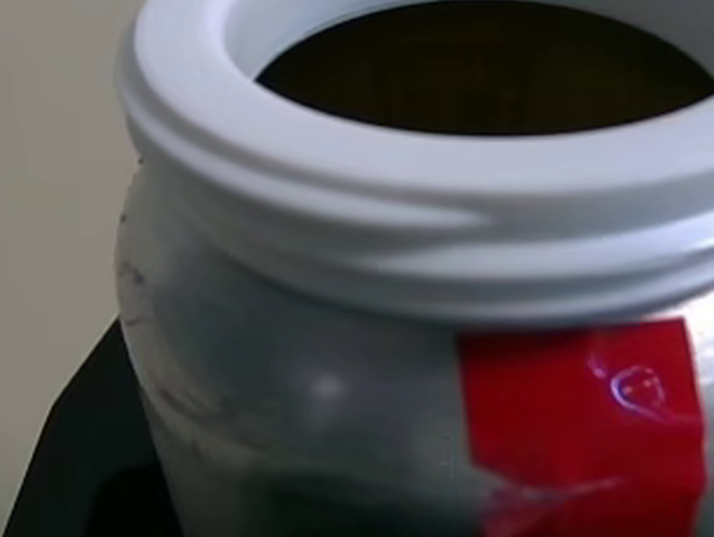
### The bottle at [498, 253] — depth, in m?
It's 0.061 m away.

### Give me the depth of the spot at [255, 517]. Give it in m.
0.071 m, roughly.

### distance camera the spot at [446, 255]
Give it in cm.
Roughly 6.1 cm.

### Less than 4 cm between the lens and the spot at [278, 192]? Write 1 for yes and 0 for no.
0

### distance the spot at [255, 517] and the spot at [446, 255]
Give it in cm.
Just about 2.6 cm.

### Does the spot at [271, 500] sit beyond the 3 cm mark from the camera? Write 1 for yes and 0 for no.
1

